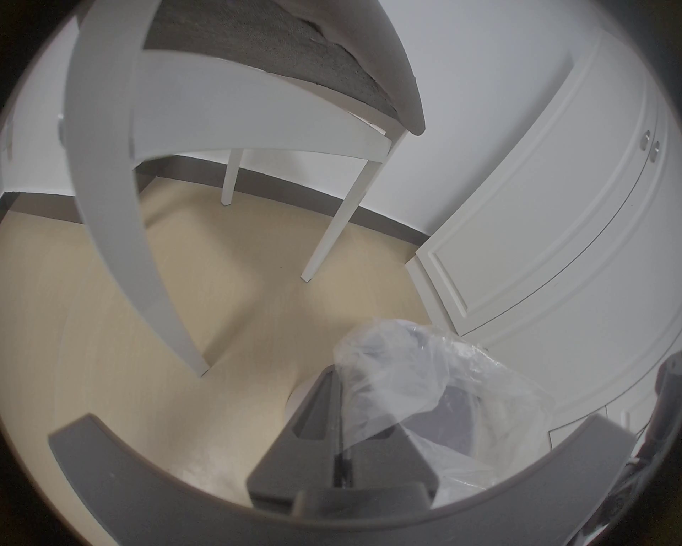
What's the distance from my viewpoint to pixel (x=334, y=205)? Give it in metres. A rough figure will do.
approx. 0.74 m
quick q: pixel (x=215, y=304) under 0.6 m from the cam?
yes
What's the distance from my viewpoint to pixel (x=248, y=318)? Give it in metres. A rough figure will do.
approx. 0.36 m
